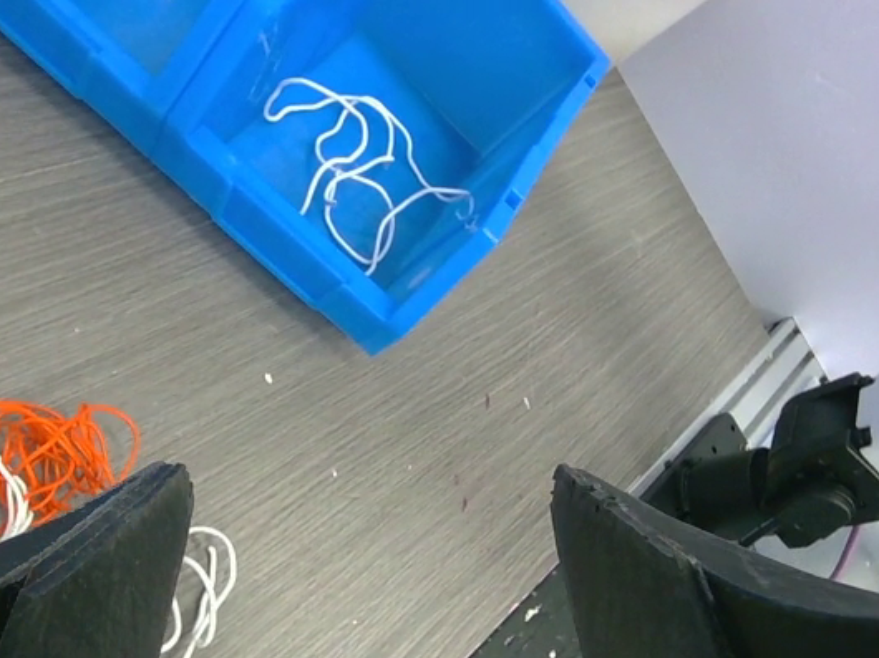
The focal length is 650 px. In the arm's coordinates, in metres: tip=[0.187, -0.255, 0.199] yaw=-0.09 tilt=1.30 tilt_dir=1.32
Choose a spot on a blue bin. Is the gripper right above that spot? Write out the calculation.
Blue bin: at (488, 78)
Going straight down, the gripper lands at: (170, 571)
Gap right in the image ≈ 0.157 m
Gap up in the image ≈ 0.329 m
Image right, in the arm's axes = (cos(yaw), sin(yaw)) = (cos(-0.09), sin(-0.09)) = (0.996, -0.090)
Image up, in the arm's axes = (-sin(yaw), cos(yaw)) = (0.090, 0.996)
Move = gap right × image right + gap up × image up = 0.157 × (0.996, -0.090) + 0.329 × (0.090, 0.996) = (0.186, 0.314) m
Goal = tip + move = (0.187, -0.255) + (0.186, 0.314) = (0.373, 0.059) m
Distance to move = √(0.186² + 0.314²) = 0.365 m
Lined up (within 0.02 m)? 0.365 ≥ 0.02, so no
